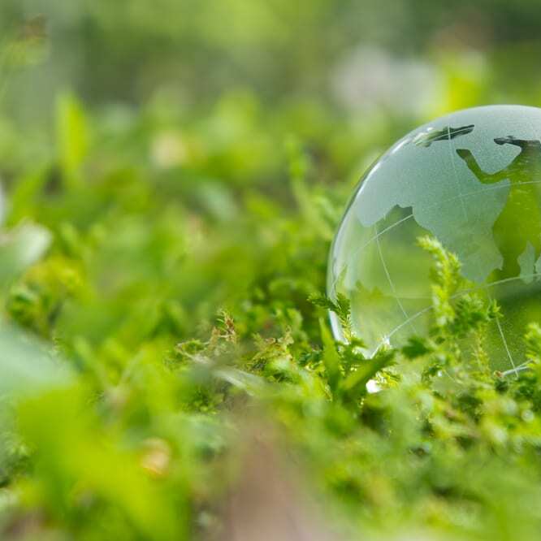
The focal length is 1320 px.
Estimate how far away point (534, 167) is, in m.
0.205
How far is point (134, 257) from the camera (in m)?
0.296
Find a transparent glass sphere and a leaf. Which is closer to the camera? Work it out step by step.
Transparent glass sphere: pixel (510, 232), depth ≈ 20.1 cm
Leaf: pixel (71, 136), depth ≈ 34.7 cm
Depths: 20.1 < 34.7
Answer: transparent glass sphere
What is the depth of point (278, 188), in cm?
44.8
